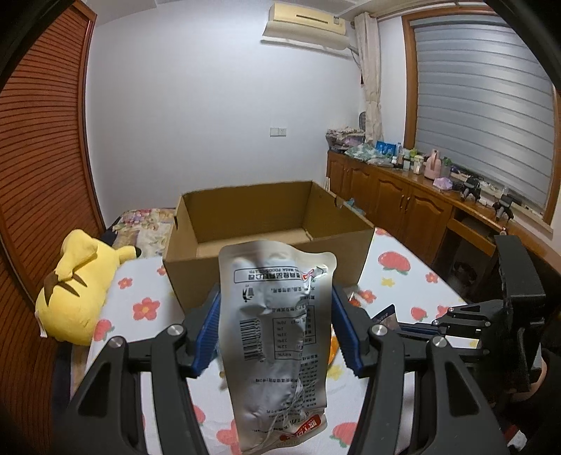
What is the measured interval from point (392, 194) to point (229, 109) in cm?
160.3

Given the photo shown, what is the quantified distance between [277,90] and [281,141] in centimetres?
54.2

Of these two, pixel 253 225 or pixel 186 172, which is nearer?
pixel 253 225

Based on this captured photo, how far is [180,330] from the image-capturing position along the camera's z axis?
0.07 meters

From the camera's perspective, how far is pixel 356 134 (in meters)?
1.93

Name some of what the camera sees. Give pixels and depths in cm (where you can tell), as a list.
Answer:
- open cardboard box [266, 224]: 51.2 cm
- yellow plush toy [77, 284]
- silver foil pouch [276, 343]: 9.5 cm

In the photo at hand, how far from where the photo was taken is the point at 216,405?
185 millimetres

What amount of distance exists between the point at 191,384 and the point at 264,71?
2243mm

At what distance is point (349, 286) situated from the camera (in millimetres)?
369

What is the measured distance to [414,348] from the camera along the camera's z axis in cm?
6.4

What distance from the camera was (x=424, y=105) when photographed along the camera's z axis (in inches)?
52.75

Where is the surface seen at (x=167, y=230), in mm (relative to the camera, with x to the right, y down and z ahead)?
(-625, -6, 1094)

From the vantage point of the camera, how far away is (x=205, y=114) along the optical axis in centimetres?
168.7

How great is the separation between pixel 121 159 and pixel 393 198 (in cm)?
243.8

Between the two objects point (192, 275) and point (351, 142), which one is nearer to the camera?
point (192, 275)

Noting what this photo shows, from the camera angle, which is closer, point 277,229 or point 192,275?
point 192,275

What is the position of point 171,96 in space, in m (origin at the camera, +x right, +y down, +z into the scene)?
(-0.968, -1.225, 1.487)

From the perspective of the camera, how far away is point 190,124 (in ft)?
5.52
